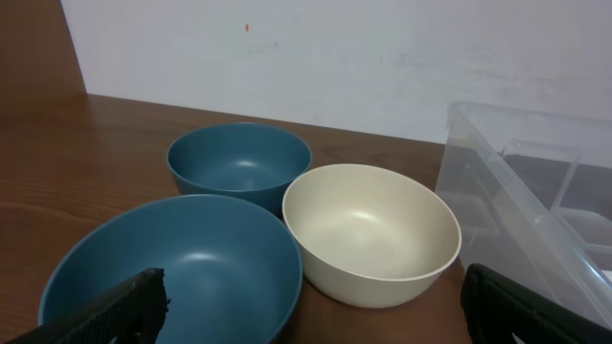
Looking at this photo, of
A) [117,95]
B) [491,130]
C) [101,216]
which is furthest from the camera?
[117,95]

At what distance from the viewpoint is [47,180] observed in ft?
1.295

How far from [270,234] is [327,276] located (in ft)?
0.202

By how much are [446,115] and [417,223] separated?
319 mm

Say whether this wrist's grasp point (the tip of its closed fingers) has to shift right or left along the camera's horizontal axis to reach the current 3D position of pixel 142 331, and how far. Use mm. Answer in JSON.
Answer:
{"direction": "left", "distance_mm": 44}

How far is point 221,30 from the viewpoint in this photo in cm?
55.7

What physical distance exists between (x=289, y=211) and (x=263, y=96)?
1.182 feet

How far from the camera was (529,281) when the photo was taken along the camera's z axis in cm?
20.9

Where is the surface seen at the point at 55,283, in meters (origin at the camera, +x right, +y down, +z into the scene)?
(-0.165, 0.072, 0.201)

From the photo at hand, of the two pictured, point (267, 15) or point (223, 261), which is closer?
point (223, 261)

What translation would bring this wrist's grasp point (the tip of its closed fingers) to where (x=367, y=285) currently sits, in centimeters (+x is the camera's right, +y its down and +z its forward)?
(4.6, 5.2, 14.1)

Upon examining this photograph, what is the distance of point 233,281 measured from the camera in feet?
0.931

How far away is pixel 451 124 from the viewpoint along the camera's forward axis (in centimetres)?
35.9

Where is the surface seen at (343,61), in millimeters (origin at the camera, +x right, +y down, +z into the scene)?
(63, -198, 553)

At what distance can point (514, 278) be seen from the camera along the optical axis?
0.228 metres

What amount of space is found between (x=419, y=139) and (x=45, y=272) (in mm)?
584

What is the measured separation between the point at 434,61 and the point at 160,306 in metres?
0.562

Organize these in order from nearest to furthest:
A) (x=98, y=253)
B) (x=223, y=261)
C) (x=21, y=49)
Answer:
(x=98, y=253) < (x=223, y=261) < (x=21, y=49)

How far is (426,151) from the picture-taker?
569 millimetres

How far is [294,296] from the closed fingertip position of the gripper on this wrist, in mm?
130

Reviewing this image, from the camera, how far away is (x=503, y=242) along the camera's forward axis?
0.245 metres

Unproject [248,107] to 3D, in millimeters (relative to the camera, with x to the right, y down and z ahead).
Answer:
(-121, -131, 626)

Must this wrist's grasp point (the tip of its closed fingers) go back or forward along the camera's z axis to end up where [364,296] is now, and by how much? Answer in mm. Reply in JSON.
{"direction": "forward", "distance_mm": 153}

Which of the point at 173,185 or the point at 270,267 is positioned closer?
the point at 270,267

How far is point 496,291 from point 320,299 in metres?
0.224

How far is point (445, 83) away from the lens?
549 mm

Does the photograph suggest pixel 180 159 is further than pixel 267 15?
No
